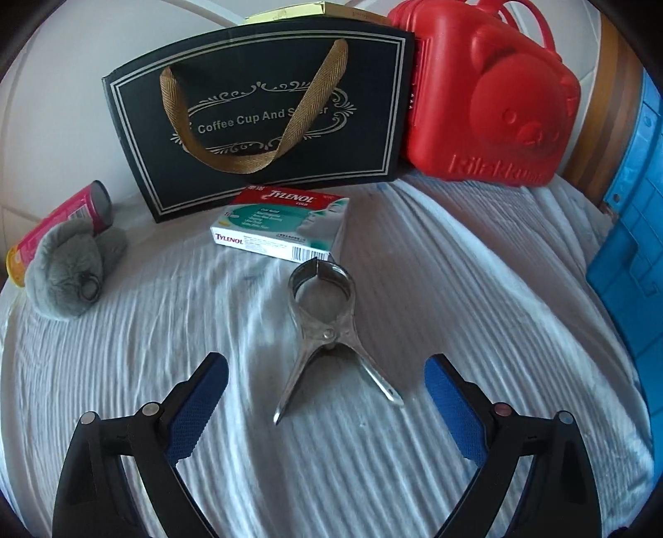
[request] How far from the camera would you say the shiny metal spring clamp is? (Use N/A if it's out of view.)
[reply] 14.7 cm
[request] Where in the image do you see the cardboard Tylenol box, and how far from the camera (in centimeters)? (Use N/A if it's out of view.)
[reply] [282, 230], 19.6 cm
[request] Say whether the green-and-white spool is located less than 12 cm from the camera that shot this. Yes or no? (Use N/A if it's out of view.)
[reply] N/A
